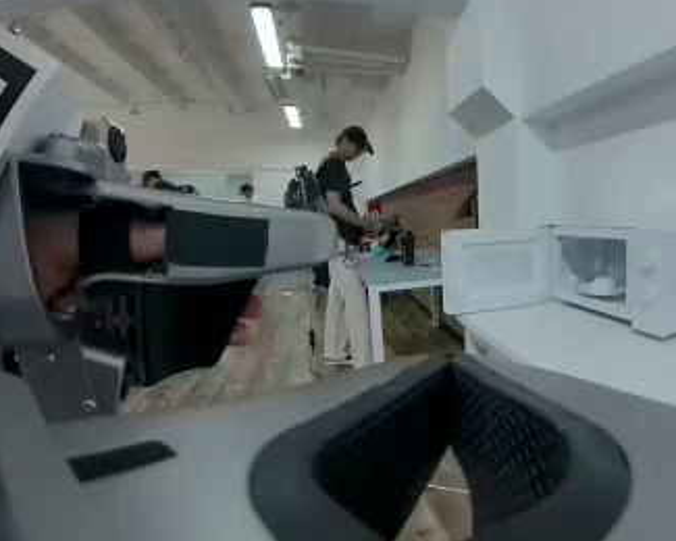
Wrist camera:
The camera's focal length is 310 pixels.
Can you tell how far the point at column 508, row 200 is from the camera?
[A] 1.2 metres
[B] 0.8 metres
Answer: A
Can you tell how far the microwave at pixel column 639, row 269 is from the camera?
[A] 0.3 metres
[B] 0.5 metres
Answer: B
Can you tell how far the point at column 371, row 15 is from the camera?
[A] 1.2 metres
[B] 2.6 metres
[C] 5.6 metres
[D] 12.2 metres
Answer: B
